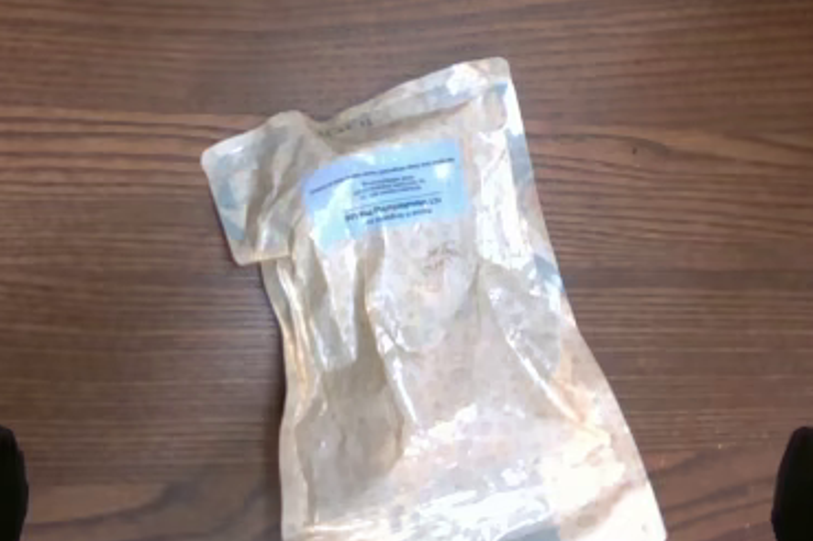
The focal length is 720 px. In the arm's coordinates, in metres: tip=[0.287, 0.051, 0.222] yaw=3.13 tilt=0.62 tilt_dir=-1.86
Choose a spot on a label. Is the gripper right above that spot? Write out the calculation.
Label: pixel (392, 188)
Where the gripper would land: (286, 362)
Gap right in the image ≈ 0.041 m
Gap up in the image ≈ 0.074 m
Image right, in the arm's axes = (cos(yaw), sin(yaw)) = (cos(3.13), sin(3.13)) = (-1.000, 0.012)
Image up, in the arm's axes = (-sin(yaw), cos(yaw)) = (-0.012, -1.000)
Move = gap right * image right + gap up * image up = 0.041 * (-1.000, 0.012) + 0.074 * (-0.012, -1.000) = (-0.042, -0.074) m
Goal = tip + move = (0.287, 0.051) + (-0.042, -0.074) = (0.245, -0.023) m
Distance to move = sqrt((-0.042)^2 + (-0.074)^2) = 0.085 m
Lined up (within 0.02 m)? 0.085 >= 0.02, so no
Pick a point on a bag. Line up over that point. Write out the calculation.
Bag: pixel (469, 495)
Where the gripper would land: (286, 362)
Gap right in the image ≈ 0.076 m
Gap up in the image ≈ -0.054 m
Image right, in the arm's axes = (cos(yaw), sin(yaw)) = (cos(3.13), sin(3.13)) = (-1.000, 0.012)
Image up, in the arm's axes = (-sin(yaw), cos(yaw)) = (-0.012, -1.000)
Move = gap right * image right + gap up * image up = 0.076 * (-1.000, 0.012) + (-0.054) * (-0.012, -1.000) = (-0.075, 0.055) m
Goal = tip + move = (0.287, 0.051) + (-0.075, 0.055) = (0.212, 0.106) m
Distance to move = sqrt((-0.075)^2 + 0.055^2) = 0.093 m
Lined up already (within 0.02 m)? 0.093 >= 0.02, so no
